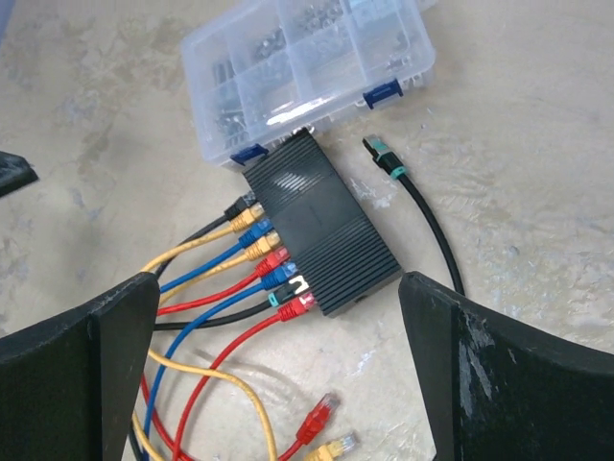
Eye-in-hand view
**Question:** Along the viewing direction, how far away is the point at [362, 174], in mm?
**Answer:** 344 mm.

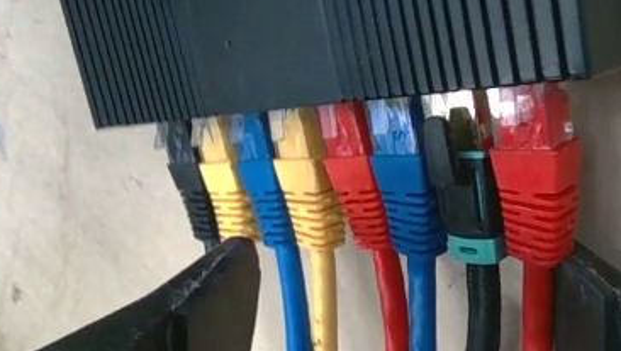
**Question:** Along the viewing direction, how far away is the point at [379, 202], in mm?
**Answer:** 148 mm.

